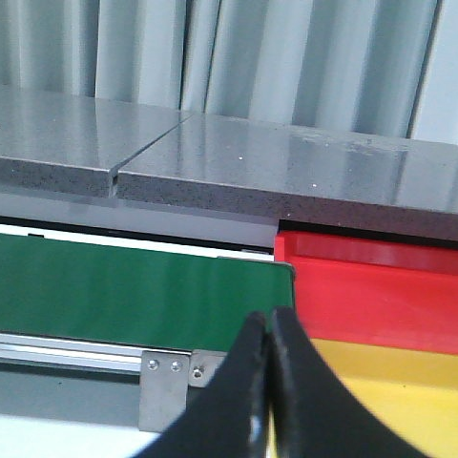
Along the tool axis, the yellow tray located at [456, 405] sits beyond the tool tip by 22.5 cm.
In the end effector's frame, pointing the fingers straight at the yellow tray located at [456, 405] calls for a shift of 15.7 cm to the right and 22.1 cm down.
